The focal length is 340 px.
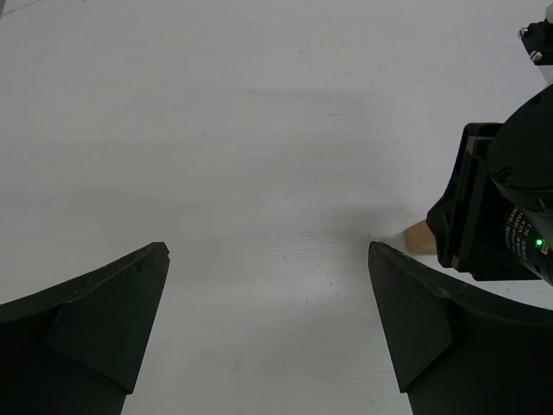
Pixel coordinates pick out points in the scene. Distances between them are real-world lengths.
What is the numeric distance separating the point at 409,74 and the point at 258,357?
372 mm

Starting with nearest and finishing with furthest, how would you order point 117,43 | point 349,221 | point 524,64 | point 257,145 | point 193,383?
point 193,383 < point 349,221 < point 257,145 < point 117,43 < point 524,64

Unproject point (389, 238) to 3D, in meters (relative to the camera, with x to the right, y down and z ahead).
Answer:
(0.112, 0.026, 0.344)

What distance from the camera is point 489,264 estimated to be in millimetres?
210

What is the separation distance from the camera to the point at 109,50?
0.40m

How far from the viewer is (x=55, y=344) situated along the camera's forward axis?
0.255ft

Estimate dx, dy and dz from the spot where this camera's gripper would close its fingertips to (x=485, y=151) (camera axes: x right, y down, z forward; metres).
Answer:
(0.123, -0.051, 0.040)

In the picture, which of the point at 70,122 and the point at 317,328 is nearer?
the point at 317,328

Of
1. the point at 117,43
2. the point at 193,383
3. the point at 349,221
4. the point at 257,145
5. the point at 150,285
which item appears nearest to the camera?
the point at 150,285

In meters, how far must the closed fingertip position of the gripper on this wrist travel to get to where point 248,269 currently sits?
0.18

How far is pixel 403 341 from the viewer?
0.359 feet

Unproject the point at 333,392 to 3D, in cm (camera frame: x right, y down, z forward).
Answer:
(4.7, 15.7, 29.3)

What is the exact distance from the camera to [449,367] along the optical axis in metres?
0.08

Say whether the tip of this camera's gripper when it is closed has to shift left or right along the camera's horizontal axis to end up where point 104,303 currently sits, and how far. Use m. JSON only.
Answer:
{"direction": "left", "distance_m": 0.045}

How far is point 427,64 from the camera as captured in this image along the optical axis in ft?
1.41

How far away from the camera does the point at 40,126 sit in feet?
1.18

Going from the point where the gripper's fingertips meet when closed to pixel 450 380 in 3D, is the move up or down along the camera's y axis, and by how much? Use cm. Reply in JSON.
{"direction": "down", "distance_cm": 2.4}

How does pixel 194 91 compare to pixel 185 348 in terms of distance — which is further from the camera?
pixel 194 91

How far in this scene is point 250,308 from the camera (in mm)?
312

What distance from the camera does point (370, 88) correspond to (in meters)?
0.41

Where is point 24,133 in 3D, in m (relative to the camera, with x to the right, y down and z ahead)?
(-0.272, -0.084, 0.357)

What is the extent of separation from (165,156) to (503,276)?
1.043 ft

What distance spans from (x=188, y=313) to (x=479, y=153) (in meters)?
0.26

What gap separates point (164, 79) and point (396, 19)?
316 millimetres

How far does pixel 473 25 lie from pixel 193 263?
18.97 inches

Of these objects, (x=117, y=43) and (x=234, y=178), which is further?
(x=117, y=43)

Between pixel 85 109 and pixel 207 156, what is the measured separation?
150 mm
